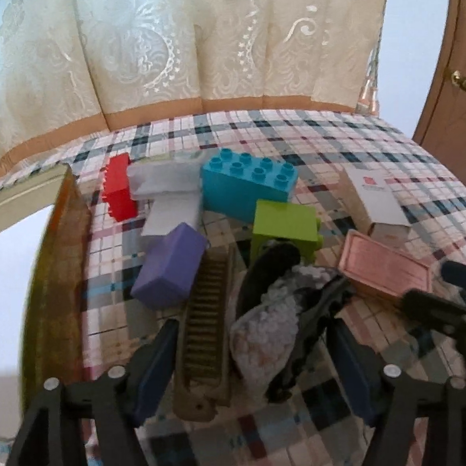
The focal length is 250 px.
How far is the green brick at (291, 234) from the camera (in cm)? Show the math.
Actual span ≈ 4.2 cm
Opposite edges: (252, 230), (322, 238)
Span in the image = √((322 − 252)² + (238 − 230)²) = 70 px
Distance = focal length × actual span / span in the image = 250 × 4.2 / 70 = 15.0 cm
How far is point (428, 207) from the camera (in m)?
0.229
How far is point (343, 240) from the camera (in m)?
0.183
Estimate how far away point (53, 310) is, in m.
0.094
